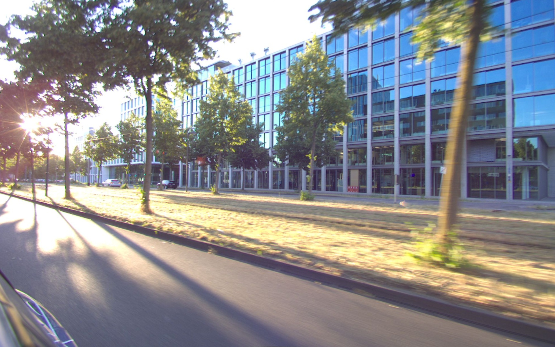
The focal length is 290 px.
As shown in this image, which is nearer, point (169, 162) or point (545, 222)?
point (545, 222)

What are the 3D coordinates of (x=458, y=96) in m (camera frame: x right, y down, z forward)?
(2.66, -1.06, 4.14)

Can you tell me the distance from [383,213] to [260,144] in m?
31.4

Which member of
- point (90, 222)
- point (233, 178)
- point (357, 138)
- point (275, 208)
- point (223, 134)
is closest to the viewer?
point (90, 222)

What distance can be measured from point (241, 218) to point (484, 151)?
34779 millimetres

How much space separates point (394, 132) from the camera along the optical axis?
3819 centimetres

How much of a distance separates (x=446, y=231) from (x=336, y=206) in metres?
7.69

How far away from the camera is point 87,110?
15.3m

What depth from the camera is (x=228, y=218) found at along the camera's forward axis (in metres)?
10.2

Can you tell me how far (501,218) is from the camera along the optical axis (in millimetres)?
10909

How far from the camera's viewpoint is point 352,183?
44.1 m

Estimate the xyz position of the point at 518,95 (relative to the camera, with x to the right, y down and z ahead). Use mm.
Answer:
(25686, -7883, 30234)

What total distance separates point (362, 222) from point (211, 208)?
7.26m

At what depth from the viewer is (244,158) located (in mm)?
40547

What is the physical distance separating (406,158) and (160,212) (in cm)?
3704

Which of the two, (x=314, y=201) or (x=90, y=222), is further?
(x=314, y=201)

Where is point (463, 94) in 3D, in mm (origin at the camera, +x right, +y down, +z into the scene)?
(2743, -1088, 4164)

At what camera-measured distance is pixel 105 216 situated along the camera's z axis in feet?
32.0

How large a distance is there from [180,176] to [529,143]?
76547mm

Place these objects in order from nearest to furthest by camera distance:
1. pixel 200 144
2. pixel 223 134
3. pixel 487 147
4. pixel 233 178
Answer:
pixel 223 134, pixel 487 147, pixel 200 144, pixel 233 178

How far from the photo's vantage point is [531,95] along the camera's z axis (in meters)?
29.5

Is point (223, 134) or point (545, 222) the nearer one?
point (545, 222)

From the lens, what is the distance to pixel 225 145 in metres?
25.3
